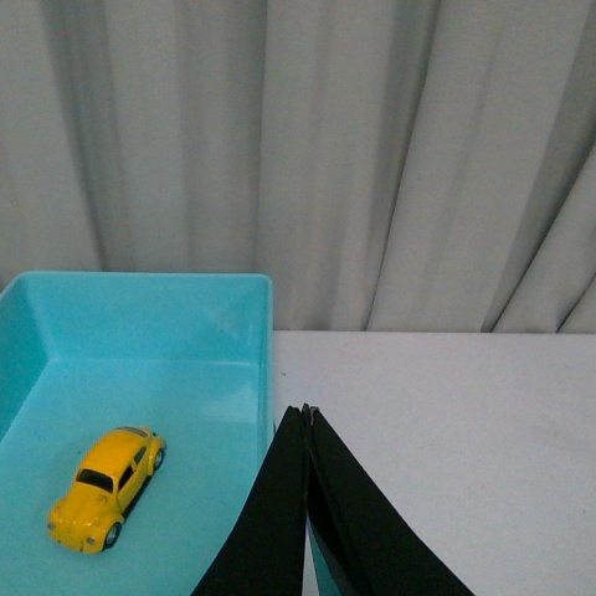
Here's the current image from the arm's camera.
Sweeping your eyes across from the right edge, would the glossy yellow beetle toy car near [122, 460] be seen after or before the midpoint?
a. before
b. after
b

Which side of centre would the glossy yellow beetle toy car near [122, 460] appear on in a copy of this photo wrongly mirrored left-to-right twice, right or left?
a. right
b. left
b

